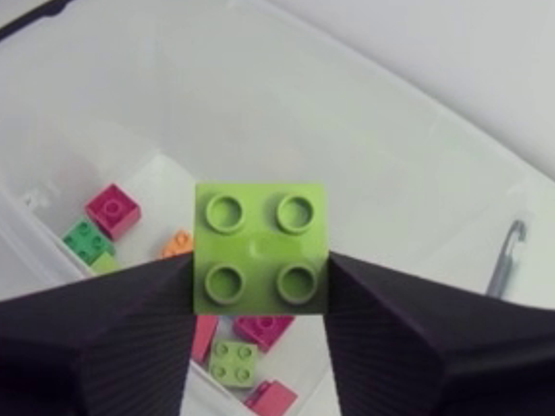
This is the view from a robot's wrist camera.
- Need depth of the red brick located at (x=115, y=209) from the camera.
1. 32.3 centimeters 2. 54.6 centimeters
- 1.
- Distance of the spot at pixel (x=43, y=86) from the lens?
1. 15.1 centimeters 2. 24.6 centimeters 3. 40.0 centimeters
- 2.
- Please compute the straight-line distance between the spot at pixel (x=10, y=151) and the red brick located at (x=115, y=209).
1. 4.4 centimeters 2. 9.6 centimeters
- 2.
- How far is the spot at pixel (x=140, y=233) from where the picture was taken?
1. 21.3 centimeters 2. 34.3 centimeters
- 2.
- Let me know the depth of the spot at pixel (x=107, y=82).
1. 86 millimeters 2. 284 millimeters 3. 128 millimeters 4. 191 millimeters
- 2.
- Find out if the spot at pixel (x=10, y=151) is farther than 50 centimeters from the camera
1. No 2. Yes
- 1.
